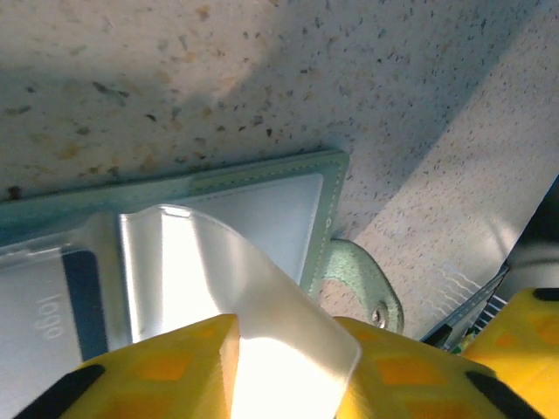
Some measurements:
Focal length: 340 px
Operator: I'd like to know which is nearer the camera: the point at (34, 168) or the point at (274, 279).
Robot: point at (34, 168)
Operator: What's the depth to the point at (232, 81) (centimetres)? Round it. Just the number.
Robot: 8
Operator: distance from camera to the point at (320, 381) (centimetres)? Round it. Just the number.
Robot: 7
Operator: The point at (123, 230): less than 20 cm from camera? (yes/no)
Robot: yes
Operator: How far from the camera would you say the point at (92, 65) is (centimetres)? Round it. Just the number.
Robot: 6
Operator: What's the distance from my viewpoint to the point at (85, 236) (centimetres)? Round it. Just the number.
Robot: 7
